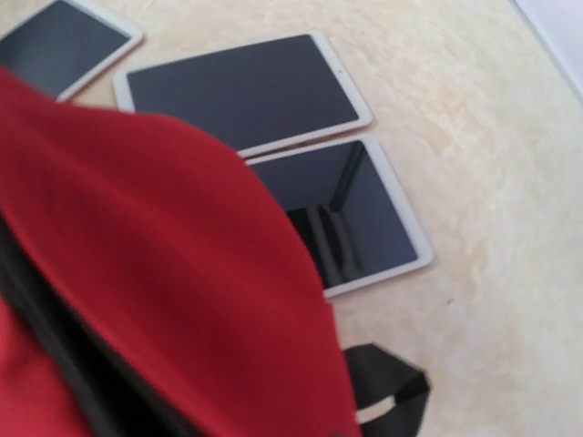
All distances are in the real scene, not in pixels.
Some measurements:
The distance of the point at (570, 119) from the point at (511, 301) is about 22.4 cm.
From the viewpoint of this photo, the point at (349, 96) is 39.2 cm away.
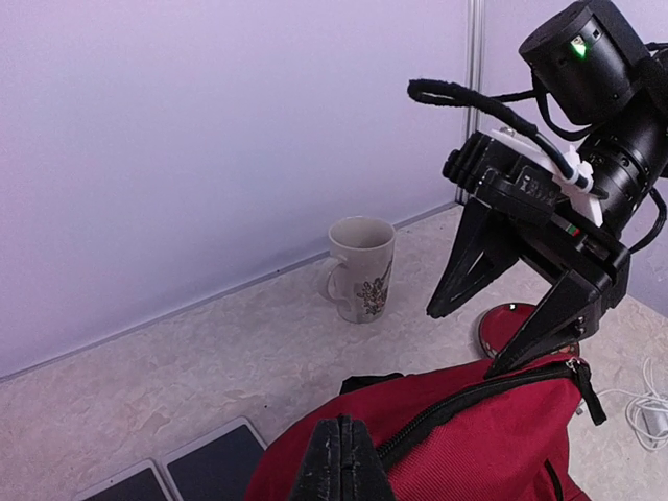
The distance of the main zipper at (470, 402) from the flowered mug at (360, 269) is about 33.4 cm.
From the viewpoint of this photo, the point at (184, 106) is 47.4 cm away.
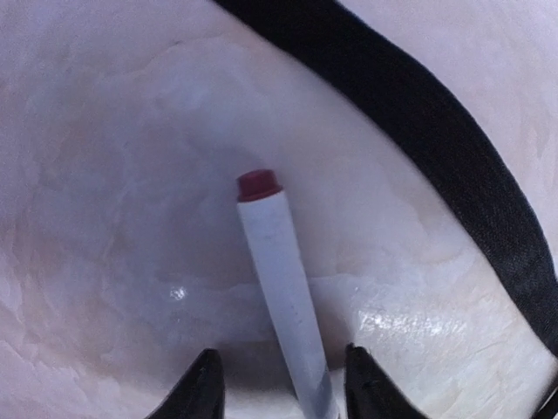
The distance of the marker at (279, 279) from the point at (200, 297) is about 2.8 cm.
From the viewpoint of this photo, the marker at (279, 279) is 8.4 cm away.
